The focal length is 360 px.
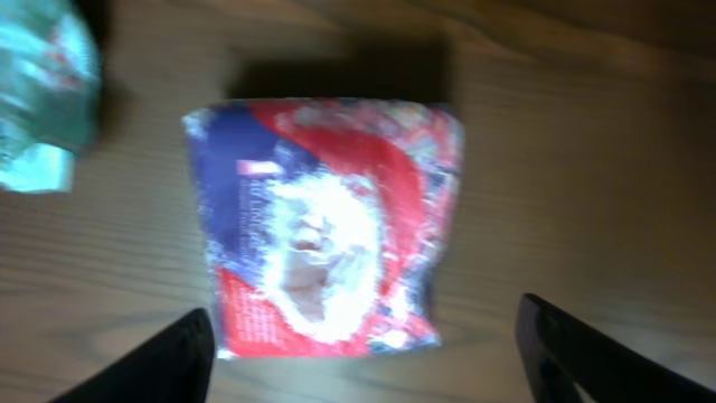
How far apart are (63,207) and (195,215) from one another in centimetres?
7.8

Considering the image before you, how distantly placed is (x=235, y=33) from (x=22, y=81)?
0.097m

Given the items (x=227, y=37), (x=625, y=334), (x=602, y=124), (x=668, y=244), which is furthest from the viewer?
(x=625, y=334)

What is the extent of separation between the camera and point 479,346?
26.0cm

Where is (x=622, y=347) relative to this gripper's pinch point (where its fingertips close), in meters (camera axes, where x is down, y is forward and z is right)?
(-0.008, -0.029, 0.049)

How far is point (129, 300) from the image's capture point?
0.781 feet

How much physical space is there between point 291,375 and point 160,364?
21.3 centimetres

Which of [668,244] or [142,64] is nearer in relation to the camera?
[142,64]

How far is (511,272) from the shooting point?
0.790 ft

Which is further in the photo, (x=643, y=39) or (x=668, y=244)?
(x=668, y=244)

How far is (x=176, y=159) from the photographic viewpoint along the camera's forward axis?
0.209m

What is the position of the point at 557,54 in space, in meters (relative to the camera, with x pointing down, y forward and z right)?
(-0.080, 0.197, 0.111)

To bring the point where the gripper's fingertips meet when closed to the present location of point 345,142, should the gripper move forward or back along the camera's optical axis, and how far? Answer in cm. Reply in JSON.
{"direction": "forward", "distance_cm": 5.7}

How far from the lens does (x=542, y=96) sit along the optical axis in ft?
0.669

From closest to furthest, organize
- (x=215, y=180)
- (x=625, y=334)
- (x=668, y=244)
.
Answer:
(x=215, y=180) < (x=668, y=244) < (x=625, y=334)

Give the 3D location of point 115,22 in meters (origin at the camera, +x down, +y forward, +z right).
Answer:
(-0.091, 0.185, -0.123)

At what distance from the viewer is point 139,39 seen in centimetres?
18.7

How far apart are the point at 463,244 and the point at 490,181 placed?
0.143 ft

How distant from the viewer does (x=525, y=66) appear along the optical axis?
0.651ft

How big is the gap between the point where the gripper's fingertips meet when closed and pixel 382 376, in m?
0.197

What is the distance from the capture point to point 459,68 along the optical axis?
198 mm

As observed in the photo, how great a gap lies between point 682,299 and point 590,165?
0.131 meters

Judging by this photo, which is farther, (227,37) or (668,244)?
(668,244)

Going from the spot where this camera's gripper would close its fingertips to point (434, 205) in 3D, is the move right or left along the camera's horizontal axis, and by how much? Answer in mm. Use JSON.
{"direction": "right", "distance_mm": 36}

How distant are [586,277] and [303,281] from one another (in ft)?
0.645

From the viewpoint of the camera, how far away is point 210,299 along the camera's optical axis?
9.43 inches

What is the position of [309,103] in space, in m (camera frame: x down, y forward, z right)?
(-0.041, 0.155, -0.019)
